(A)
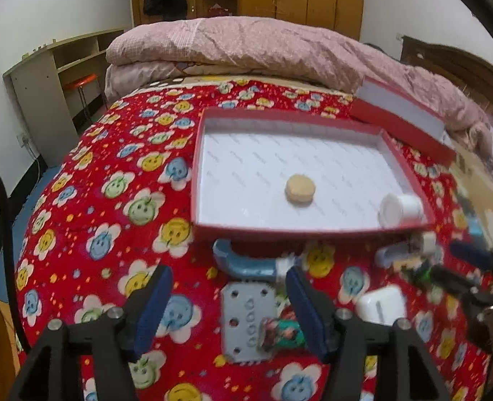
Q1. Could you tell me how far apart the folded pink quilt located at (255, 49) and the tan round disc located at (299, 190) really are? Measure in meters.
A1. ~0.574 metres

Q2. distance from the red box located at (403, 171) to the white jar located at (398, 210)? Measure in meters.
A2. ~0.107 metres

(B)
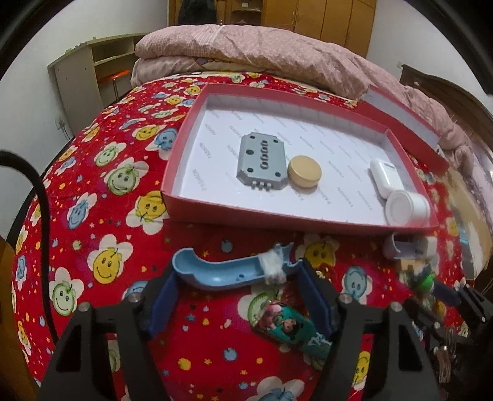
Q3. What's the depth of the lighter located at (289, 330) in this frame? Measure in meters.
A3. ~0.094 metres

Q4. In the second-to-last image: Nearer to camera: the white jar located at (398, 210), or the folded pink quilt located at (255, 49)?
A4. The white jar

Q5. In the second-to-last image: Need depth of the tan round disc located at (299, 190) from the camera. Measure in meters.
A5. ~0.217 metres

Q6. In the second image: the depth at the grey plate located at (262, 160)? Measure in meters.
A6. ~0.160 metres

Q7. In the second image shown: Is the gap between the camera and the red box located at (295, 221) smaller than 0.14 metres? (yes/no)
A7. Yes

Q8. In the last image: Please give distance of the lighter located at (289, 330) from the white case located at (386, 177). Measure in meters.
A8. ~0.180 metres

